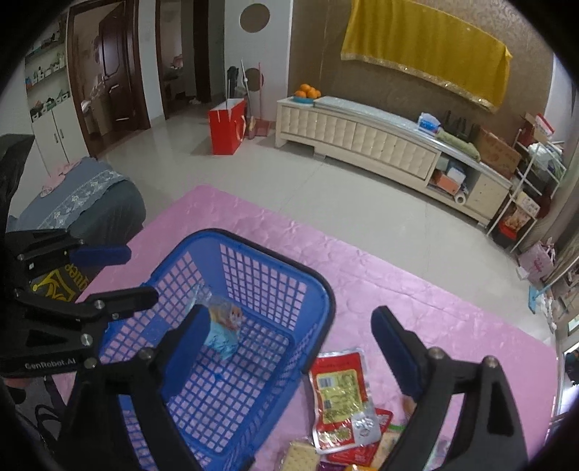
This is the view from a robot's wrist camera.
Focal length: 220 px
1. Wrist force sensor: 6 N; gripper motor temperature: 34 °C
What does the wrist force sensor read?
The wrist force sensor reads 6 N.
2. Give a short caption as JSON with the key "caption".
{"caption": "A robot gripper over a pink table in a tiled room"}
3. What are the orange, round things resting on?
They are on the left end of the long, low white cabinet.
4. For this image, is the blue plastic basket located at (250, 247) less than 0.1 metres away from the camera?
no
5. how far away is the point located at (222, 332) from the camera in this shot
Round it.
The distance from the camera to the point located at (222, 332) is 0.23 metres.
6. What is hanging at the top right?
It is a yellow cloth or curtain.
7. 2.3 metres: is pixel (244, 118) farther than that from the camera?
no
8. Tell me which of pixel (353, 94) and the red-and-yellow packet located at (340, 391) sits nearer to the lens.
Between pixel (353, 94) and the red-and-yellow packet located at (340, 391), the one that comes first in depth is the red-and-yellow packet located at (340, 391).
